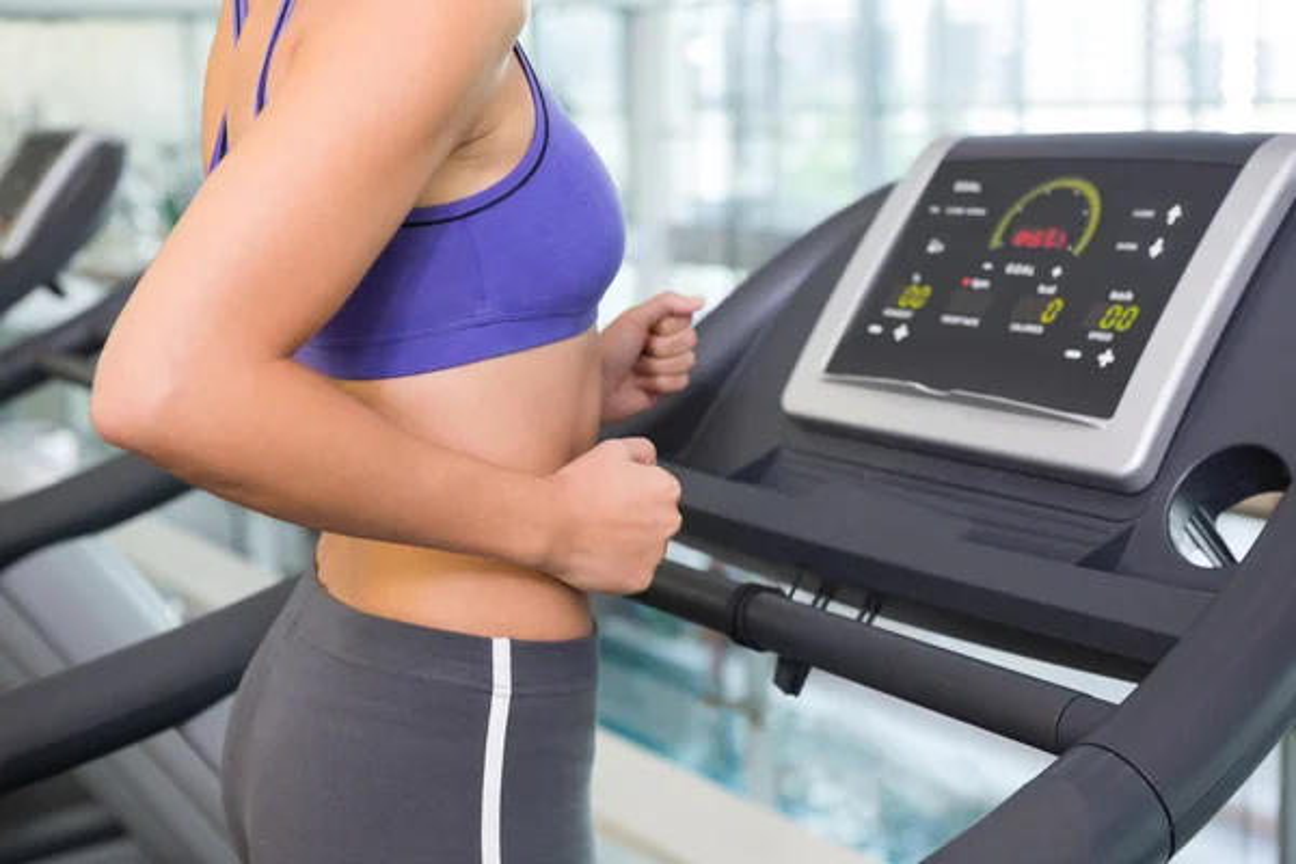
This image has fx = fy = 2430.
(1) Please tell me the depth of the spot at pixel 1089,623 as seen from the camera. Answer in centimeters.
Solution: Maybe 168.5 centimeters.
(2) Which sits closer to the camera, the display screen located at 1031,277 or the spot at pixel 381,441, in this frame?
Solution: It looks like the spot at pixel 381,441 is nearer.
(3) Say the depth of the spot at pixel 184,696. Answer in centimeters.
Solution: I'd say 223.5 centimeters.
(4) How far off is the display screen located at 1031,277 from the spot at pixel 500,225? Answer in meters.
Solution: It's about 0.564 meters.
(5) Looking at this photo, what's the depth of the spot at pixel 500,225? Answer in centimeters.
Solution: 149.4 centimeters, roughly.
